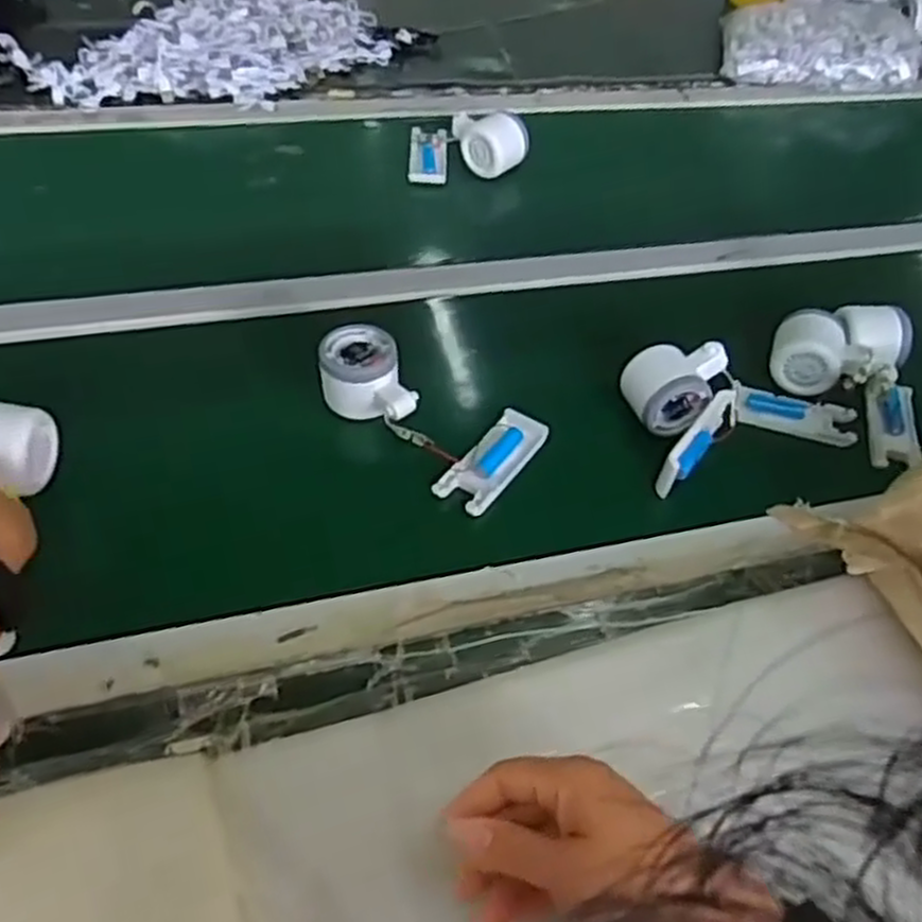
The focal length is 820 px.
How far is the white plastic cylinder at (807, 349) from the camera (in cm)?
70.1
